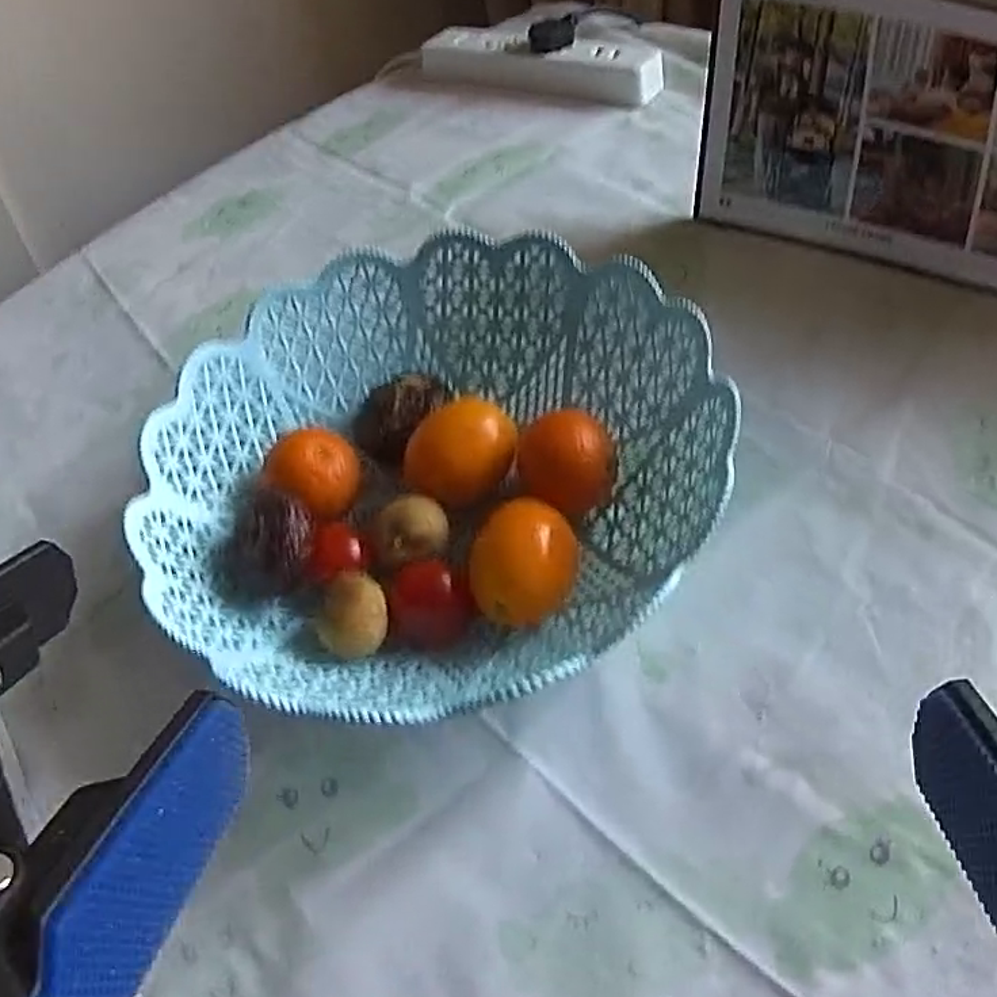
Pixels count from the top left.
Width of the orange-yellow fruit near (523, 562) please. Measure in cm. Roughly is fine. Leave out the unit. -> 4
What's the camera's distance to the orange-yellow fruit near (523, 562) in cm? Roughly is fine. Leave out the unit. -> 26
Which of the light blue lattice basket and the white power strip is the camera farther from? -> white power strip
